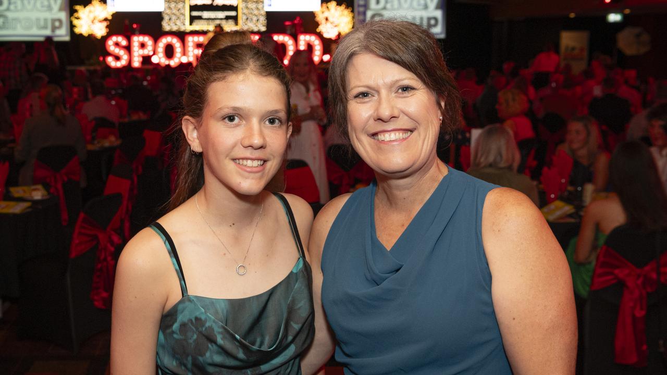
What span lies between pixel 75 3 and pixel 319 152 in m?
11.8

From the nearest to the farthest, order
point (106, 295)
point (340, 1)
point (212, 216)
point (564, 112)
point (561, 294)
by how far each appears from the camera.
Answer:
point (561, 294), point (212, 216), point (106, 295), point (564, 112), point (340, 1)

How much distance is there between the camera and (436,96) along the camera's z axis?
147cm

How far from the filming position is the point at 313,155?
5.20m

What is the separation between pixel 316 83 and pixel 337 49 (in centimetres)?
377

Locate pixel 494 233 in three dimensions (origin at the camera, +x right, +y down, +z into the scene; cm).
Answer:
(34, 10, 132)

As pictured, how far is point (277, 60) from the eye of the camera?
160 centimetres

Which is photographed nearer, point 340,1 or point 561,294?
point 561,294

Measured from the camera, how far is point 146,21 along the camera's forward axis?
59.2 feet

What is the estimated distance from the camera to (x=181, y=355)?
1478 millimetres

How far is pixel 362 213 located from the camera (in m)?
1.64

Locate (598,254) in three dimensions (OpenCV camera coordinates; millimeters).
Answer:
(1250, 318, 2941)

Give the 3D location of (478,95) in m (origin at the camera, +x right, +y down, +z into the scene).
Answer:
(2.62, -1.67, 11.27)

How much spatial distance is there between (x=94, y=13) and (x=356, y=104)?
9.18 metres

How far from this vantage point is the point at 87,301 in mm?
3873

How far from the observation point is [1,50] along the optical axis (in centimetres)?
1178

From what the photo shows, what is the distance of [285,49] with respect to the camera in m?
7.87

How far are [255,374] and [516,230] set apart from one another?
2.39 feet

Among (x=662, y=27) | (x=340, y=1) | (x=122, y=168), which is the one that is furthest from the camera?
(x=662, y=27)

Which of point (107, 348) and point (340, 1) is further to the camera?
point (340, 1)

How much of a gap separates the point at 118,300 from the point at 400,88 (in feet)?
2.63

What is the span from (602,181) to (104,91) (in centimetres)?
702

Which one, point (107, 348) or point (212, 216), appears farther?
point (107, 348)
